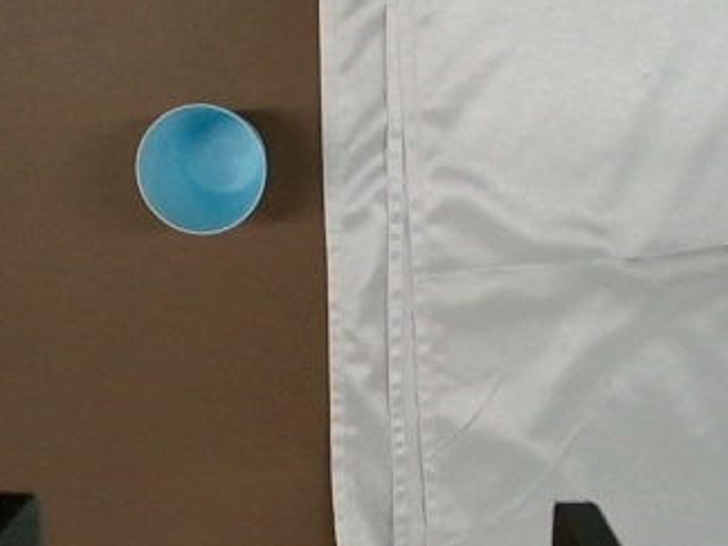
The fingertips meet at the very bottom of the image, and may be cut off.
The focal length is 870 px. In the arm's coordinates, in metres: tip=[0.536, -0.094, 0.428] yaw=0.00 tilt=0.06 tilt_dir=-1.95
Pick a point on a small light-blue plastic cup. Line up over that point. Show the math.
Small light-blue plastic cup: pixel (198, 158)
Going straight down, the gripper lands at: (351, 214)
Gap right in the image ≈ -0.103 m
Gap up in the image ≈ 0.041 m
Image right, in the arm's axes = (cos(yaw), sin(yaw)) = (cos(0.00), sin(0.00)) = (1.000, 0.000)
Image up, in the arm's axes = (-sin(yaw), cos(yaw)) = (0.000, 1.000)
Move = gap right * image right + gap up * image up = -0.103 * (1.000, 0.000) + 0.041 * (0.000, 1.000) = (-0.103, 0.041) m
Goal = tip + move = (0.536, -0.094) + (-0.103, 0.041) = (0.433, -0.053) m
Length of the move = sqrt((-0.103)^2 + 0.041^2) = 0.111 m
Already lined up (within 0.02 m)? 0.111 >= 0.02, so no
